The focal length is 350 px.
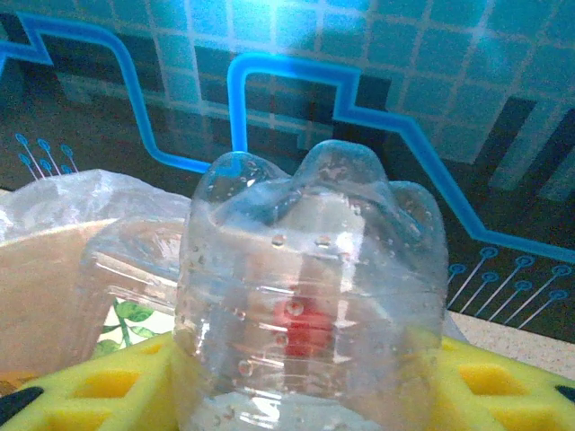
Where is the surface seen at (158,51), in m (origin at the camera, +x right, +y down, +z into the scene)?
(-0.121, -0.156, 0.325)

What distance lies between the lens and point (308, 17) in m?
0.267

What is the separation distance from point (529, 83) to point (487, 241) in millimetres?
173

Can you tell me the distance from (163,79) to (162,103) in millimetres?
29

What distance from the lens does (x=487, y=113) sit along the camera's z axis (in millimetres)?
278

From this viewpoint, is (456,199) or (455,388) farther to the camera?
(456,199)

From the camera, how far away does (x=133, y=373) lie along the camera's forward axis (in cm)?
6.9

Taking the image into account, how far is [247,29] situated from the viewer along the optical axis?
28.7 cm

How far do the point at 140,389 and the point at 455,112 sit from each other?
0.299 meters

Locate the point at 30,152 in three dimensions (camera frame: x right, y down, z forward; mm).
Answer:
(-365, -95, 491)

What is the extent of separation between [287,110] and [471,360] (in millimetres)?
291

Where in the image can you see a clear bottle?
(310,297)

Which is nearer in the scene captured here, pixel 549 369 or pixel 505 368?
pixel 505 368

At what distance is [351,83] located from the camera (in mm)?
294

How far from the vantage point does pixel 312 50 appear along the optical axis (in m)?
0.284

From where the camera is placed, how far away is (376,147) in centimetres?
32.9

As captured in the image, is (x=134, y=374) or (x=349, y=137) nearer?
(x=134, y=374)

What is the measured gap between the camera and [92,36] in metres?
0.333
